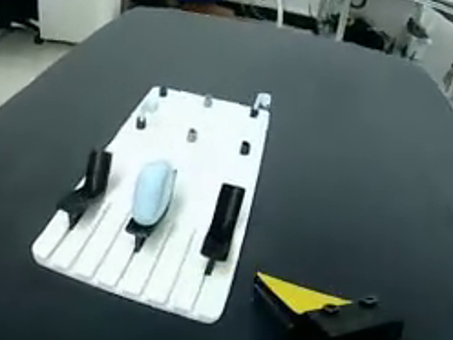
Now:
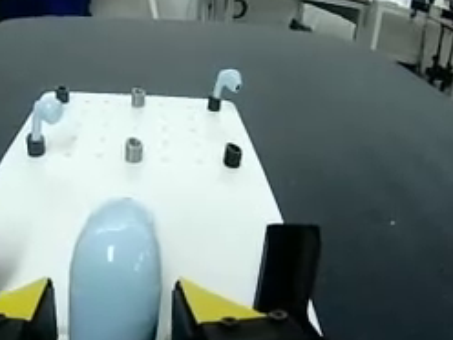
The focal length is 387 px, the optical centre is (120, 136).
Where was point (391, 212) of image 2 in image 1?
[333, 206]
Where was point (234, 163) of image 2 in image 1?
[245, 153]
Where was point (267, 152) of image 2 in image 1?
[271, 152]
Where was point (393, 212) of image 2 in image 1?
[334, 207]
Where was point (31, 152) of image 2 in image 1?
[138, 127]
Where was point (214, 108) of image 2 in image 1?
[253, 115]
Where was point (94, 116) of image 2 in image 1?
[178, 109]
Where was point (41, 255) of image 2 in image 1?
[131, 179]
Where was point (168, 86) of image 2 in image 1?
[235, 93]
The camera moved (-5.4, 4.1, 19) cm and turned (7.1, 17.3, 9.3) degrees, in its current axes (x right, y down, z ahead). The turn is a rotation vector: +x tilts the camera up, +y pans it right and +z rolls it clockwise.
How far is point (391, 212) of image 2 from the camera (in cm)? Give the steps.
Match in image 1: (333, 206)
Lens distortion: too large to triangulate
Depth by eye ≈ 19.7 cm
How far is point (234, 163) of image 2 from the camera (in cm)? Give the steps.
Match in image 1: (245, 153)
Lens distortion: too large to triangulate
Depth by eye ≈ 22.4 cm
